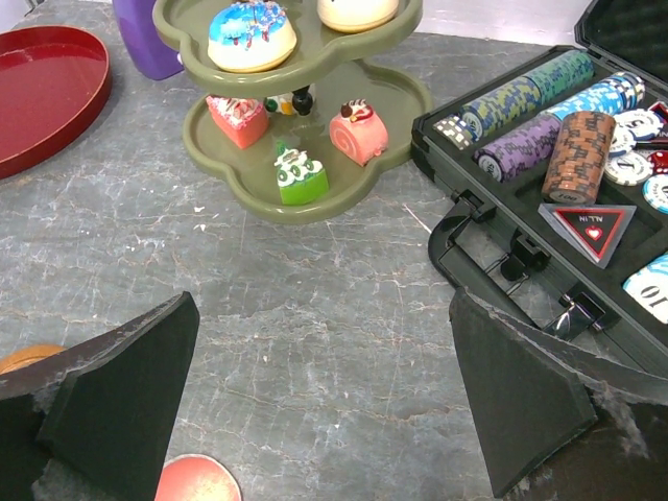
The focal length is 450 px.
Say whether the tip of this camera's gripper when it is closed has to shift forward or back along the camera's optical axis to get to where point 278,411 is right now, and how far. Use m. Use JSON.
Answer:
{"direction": "forward", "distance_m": 0.194}

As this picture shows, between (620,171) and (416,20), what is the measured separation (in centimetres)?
20.7

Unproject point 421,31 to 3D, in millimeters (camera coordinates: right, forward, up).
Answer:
(116, 597, 290)

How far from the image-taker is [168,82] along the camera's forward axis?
1.943 ft

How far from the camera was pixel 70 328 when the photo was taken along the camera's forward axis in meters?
0.40

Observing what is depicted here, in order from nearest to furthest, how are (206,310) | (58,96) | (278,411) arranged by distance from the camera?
(278,411) → (206,310) → (58,96)

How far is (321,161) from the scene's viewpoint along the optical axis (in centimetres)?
47.6

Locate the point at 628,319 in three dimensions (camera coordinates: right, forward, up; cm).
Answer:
(19.9, 30.4, -4.7)

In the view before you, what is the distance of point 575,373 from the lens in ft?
0.27

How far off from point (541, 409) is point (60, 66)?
0.76 meters

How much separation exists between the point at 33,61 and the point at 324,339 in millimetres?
628

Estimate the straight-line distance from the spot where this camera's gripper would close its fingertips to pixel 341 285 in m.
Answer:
0.25

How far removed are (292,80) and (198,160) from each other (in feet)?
0.63

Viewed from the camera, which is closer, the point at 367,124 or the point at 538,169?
the point at 538,169

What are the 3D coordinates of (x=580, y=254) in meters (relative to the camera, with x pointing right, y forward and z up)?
(0.183, 0.335, -0.003)

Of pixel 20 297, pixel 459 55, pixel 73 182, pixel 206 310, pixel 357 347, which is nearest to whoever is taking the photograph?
pixel 357 347

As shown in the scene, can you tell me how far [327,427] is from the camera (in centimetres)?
33.4

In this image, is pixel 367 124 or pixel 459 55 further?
pixel 459 55

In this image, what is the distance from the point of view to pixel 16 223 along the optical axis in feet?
1.57

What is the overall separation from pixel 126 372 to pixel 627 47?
535 mm

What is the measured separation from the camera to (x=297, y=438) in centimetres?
33.1

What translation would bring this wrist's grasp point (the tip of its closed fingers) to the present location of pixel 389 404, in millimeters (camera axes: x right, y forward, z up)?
(46, 190, -99)

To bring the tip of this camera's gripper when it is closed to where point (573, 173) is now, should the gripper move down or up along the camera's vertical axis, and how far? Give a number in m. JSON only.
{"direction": "up", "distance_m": 0.076}

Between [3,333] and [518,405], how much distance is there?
0.46m

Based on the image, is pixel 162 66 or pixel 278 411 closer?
pixel 278 411

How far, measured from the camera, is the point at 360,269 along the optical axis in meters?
0.41

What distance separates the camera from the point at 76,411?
7.8cm
